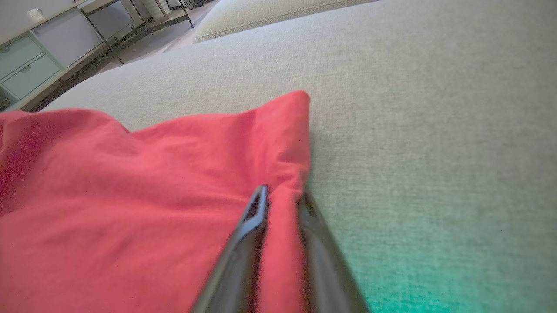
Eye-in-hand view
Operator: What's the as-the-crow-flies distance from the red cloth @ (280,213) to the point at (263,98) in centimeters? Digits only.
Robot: 10.7
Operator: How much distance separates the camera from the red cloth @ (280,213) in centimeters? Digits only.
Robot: 7.8
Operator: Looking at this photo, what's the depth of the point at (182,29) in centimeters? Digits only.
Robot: 201.5
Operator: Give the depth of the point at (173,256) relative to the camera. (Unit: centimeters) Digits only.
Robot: 8.3
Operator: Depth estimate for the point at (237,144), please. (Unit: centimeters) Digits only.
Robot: 11.2
